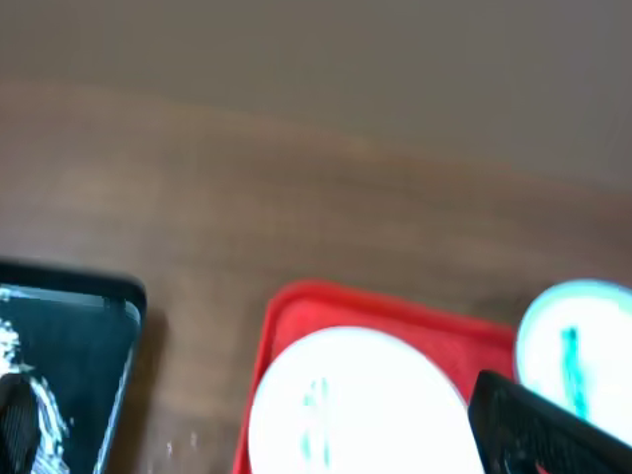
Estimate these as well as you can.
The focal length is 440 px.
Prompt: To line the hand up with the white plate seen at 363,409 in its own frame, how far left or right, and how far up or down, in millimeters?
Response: Right 91 millimeters, then down 216 millimeters

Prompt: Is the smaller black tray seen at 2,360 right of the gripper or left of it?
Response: Left

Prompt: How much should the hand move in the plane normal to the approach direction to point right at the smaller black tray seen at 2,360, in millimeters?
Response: Left 207 millimeters, then down 170 millimeters

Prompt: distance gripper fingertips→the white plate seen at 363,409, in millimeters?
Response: 306 millimeters

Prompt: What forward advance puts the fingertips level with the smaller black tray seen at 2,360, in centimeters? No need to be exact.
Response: 20 centimeters

